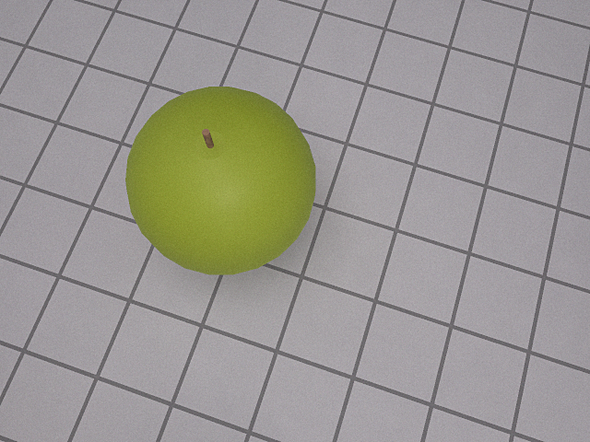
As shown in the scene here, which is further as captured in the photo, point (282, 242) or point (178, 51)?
point (178, 51)

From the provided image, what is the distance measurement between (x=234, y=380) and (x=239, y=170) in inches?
3.86

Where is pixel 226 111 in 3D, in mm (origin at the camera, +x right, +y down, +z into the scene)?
(-25, -39, 193)

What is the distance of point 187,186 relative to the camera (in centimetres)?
18.5

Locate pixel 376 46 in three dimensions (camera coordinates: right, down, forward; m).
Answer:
(0.043, -0.091, 0.280)

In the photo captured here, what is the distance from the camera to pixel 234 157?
186 millimetres

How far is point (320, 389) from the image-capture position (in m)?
0.230

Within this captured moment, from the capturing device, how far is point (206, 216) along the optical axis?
18.6 cm

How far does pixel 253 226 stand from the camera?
191mm

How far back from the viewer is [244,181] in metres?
0.186

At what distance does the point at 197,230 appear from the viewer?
18.9cm

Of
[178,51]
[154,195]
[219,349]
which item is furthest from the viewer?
[178,51]

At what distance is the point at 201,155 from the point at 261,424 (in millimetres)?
117

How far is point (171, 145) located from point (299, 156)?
0.152ft

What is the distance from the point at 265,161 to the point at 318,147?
0.258 feet

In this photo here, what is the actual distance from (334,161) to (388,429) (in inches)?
4.87

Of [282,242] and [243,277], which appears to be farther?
[243,277]

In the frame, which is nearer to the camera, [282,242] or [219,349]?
[282,242]

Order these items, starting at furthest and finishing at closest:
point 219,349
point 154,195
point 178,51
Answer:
point 178,51, point 219,349, point 154,195

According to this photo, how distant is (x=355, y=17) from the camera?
0.285 metres

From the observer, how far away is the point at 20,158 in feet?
0.857

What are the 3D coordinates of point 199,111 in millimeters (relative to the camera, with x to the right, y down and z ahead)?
(-34, -39, 193)

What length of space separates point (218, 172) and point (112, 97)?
4.65 inches
